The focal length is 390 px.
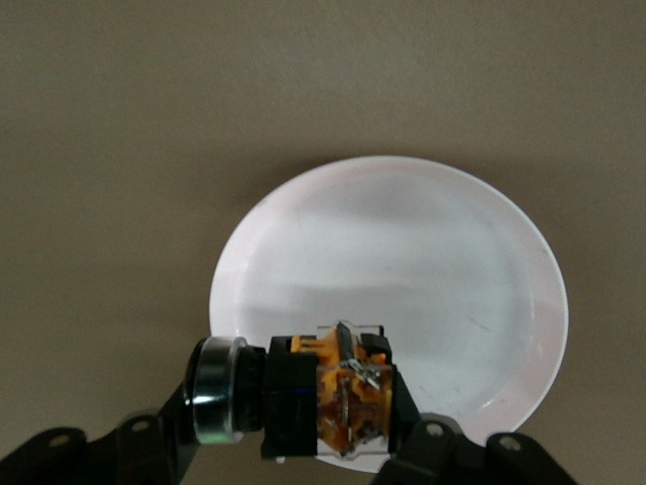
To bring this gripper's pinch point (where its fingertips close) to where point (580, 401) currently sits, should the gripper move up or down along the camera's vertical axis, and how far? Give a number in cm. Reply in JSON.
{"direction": "down", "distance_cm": 3.0}

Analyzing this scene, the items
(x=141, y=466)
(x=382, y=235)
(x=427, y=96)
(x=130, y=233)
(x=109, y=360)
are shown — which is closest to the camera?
(x=141, y=466)

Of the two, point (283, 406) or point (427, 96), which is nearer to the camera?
point (283, 406)

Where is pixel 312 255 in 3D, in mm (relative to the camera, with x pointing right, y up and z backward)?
(-7, -6, -213)

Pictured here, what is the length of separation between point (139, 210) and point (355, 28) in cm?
15.0

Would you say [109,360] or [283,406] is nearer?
[283,406]

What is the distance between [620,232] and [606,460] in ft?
0.459

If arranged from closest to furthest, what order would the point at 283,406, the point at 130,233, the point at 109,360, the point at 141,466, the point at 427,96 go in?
the point at 141,466, the point at 283,406, the point at 427,96, the point at 130,233, the point at 109,360

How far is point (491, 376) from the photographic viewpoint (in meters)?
0.221

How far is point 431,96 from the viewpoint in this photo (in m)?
0.185

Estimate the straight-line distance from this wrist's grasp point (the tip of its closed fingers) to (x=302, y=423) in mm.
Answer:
43

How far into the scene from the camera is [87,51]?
199 mm

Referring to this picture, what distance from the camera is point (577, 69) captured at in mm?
174

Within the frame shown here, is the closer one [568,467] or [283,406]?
[283,406]

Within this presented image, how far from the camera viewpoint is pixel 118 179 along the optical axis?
0.218m

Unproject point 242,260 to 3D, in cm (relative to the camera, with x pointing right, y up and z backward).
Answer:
(-4.6, -0.9, -21.6)

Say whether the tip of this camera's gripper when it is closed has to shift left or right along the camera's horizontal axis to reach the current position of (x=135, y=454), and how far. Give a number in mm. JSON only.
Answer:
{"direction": "left", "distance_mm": 38}

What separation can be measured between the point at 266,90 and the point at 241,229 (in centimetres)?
7.2

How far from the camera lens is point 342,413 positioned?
4.84 inches

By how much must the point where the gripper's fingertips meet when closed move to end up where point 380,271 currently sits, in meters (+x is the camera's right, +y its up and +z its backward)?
(0.040, 0.045, -0.049)

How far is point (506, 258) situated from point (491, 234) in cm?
1.5

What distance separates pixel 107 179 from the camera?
218 mm

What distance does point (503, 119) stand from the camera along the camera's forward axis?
18.4cm

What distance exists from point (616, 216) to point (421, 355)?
12.1 centimetres

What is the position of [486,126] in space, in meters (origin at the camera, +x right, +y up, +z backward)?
(0.077, 0.056, -0.186)

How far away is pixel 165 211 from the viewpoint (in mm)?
220

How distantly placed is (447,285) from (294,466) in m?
0.163
